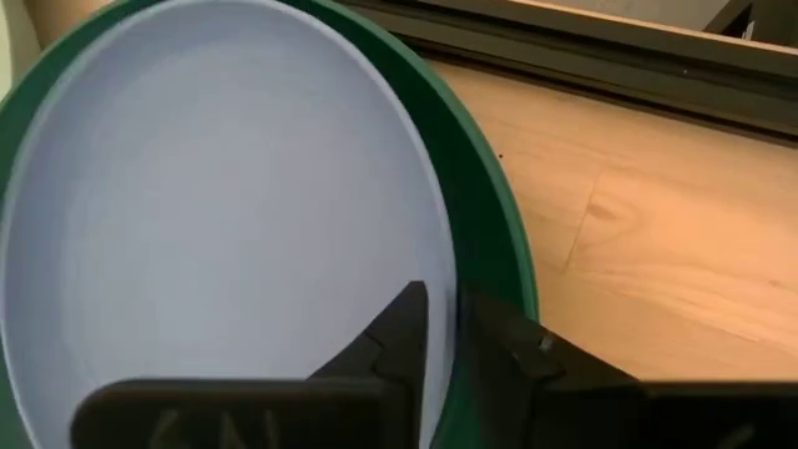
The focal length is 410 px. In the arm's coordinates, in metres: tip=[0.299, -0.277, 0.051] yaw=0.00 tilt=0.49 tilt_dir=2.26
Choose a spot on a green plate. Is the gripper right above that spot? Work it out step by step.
Green plate: pixel (493, 237)
Going straight down, the gripper lands at: (451, 289)
Offset right in the picture ≈ 0.012 m
Offset up in the picture ≈ 0.016 m
Picture right, in the arm's axes = (cos(yaw), sin(yaw)) = (cos(0.00), sin(0.00)) = (1.000, 0.000)
Picture up, in the arm's axes = (-sin(yaw), cos(yaw)) = (0.000, 1.000)
Move = offset right × picture right + offset up × picture up = 0.012 × (1.000, 0.000) + 0.016 × (0.000, 1.000) = (0.012, 0.016) m
New position = tip + move = (0.299, -0.277) + (0.012, 0.016) = (0.311, -0.261) m
Distance to move = √(0.012² + 0.016²) = 0.02000 m
Lined up (within 0.02 m)? 0.02000 ≥ 0.02, so no
